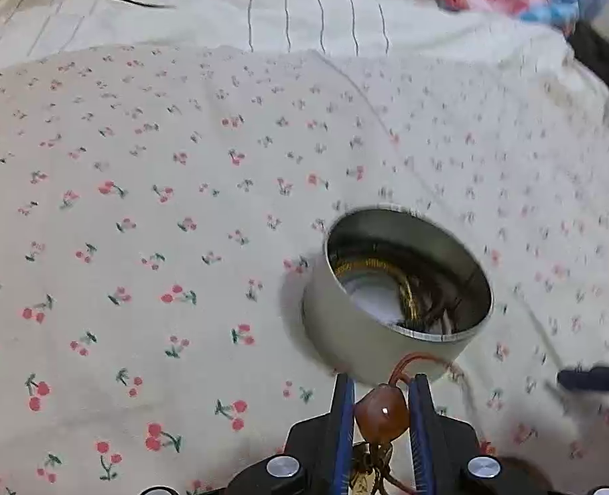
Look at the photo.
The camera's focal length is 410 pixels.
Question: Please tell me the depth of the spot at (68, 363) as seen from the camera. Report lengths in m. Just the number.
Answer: 0.169

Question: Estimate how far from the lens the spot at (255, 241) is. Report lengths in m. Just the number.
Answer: 0.258

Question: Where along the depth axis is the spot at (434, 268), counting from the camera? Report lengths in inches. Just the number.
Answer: 9.9

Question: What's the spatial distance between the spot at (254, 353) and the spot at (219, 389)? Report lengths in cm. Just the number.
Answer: 2.7

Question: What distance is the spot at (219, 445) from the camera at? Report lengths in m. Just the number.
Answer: 0.166

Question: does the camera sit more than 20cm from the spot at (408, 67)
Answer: yep

